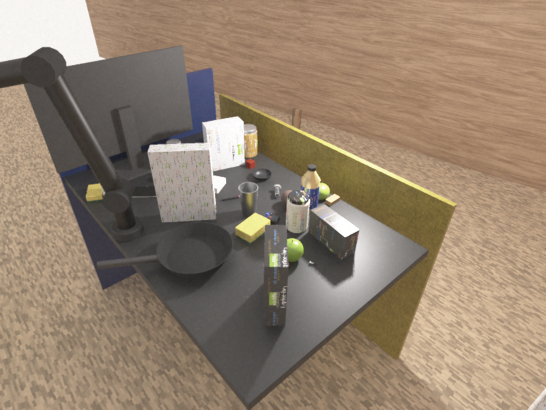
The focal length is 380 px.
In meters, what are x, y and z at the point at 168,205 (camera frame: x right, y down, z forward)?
(-0.363, 0.001, 1.312)

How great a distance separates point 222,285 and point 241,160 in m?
0.706

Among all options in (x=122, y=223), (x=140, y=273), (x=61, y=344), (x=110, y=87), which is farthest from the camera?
(x=61, y=344)

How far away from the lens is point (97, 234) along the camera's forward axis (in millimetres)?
1817

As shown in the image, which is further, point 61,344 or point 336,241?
point 61,344

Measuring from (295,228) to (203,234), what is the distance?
31.7 cm

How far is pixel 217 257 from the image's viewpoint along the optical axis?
120.7cm

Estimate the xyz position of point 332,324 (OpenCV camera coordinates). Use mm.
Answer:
(161, 323, 1015)

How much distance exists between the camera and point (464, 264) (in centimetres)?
218.5

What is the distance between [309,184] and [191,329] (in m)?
0.628

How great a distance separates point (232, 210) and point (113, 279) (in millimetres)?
990

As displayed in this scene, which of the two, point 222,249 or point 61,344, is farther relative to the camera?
point 61,344

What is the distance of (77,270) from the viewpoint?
2102 millimetres

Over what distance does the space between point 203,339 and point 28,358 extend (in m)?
1.195

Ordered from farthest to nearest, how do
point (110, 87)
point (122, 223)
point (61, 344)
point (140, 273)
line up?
point (61, 344) > point (110, 87) > point (122, 223) > point (140, 273)

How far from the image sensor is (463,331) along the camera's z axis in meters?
1.820

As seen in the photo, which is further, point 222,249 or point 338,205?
point 338,205

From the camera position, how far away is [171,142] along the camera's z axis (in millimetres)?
1566

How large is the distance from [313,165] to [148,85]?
2.481ft

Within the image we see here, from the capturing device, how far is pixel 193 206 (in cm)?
132.7

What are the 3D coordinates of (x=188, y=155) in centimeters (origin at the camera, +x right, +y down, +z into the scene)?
(-27.2, -15.8, 120.7)

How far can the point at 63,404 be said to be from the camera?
1.518 metres

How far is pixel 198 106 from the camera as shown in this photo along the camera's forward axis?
1.872 metres
